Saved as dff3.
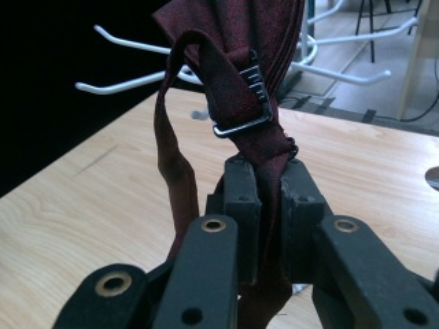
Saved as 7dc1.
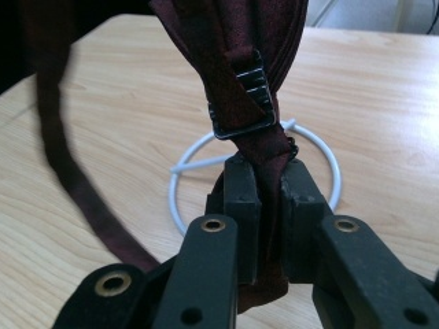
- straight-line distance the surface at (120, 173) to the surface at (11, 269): 108 mm
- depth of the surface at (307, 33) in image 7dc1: 365 mm
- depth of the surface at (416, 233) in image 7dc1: 184 mm
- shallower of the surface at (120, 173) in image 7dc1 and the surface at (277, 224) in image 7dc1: the surface at (277, 224) in image 7dc1
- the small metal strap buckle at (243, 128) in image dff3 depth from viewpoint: 95 mm
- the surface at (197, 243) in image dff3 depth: 66 mm
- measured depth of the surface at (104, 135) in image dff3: 560 mm
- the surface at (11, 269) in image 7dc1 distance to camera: 238 mm
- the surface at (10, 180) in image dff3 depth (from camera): 704 mm
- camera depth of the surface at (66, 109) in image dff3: 751 mm
